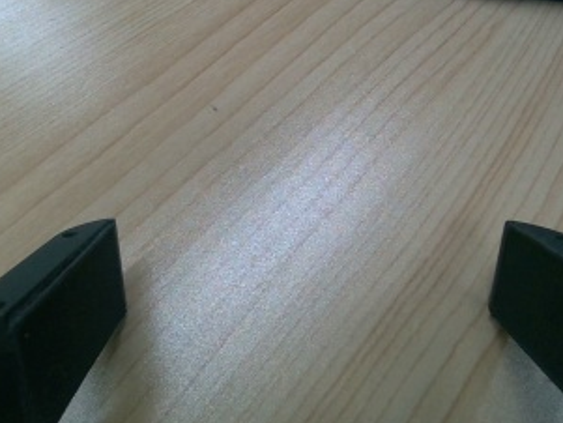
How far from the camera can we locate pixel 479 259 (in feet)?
0.347

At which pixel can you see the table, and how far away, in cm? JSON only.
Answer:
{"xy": [324, 175], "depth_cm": 11.7}

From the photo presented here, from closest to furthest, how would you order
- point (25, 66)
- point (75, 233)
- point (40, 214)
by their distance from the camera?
point (75, 233) < point (40, 214) < point (25, 66)

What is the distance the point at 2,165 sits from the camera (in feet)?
0.381

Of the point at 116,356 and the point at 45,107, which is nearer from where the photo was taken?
the point at 116,356

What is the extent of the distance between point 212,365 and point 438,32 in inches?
5.25

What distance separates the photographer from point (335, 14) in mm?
149

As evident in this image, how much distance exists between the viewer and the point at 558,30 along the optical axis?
14.7cm

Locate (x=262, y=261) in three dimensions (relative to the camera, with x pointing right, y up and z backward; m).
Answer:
(-0.005, -0.013, -0.104)

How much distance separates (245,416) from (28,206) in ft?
0.264

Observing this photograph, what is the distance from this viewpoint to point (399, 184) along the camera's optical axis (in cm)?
11.6

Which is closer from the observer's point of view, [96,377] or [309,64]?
[96,377]

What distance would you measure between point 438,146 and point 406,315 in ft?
0.173

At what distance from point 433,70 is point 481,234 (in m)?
0.060

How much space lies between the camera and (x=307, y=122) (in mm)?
125

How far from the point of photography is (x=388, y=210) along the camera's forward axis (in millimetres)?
112

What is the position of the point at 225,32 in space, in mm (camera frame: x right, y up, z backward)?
(-20, 64, -144)

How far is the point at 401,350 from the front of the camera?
3.73 inches
